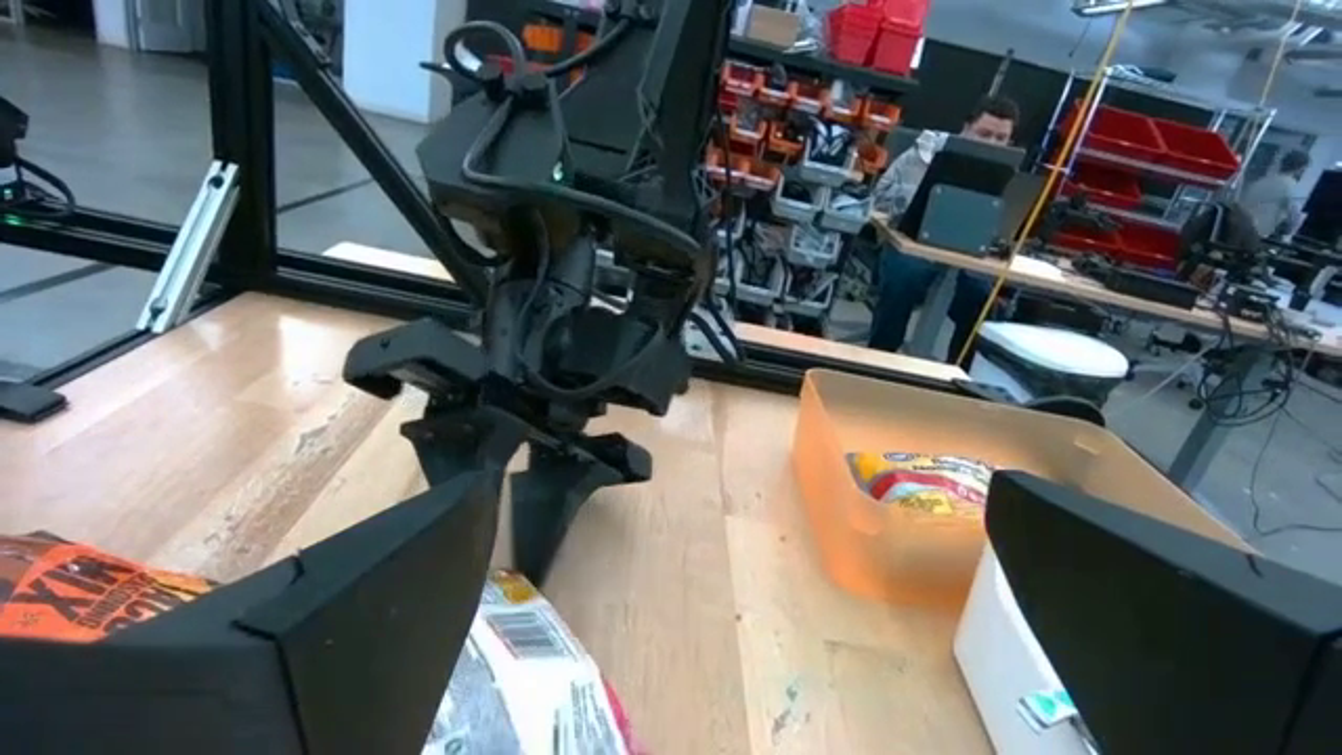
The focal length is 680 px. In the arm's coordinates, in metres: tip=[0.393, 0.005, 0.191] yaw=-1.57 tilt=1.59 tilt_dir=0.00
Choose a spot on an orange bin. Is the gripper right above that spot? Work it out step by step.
Orange bin: at (902, 554)
Where the gripper would land: below the picture
Error right in the picture: about 0.147 m
Error up in the picture: about 0.228 m
Picture right, in the arm's axes = (cos(yaw), sin(yaw)) = (cos(-1.57), sin(-1.57)) = (0.001, -1.000)
Picture up, in the arm's axes = (-sin(yaw), cos(yaw)) = (1.000, 0.001)
Move = error right * picture right + error up * picture up = 0.147 * (0.001, -1.000) + 0.228 * (1.000, 0.001) = (0.228, -0.147) m
New position = tip + move = (0.393, 0.005) + (0.228, -0.147) = (0.621, -0.142) m
Length of the move = sqrt(0.228^2 + (-0.147)^2) = 0.271 m
Lined up (within 0.02 m)? 0.271 >= 0.02, so no
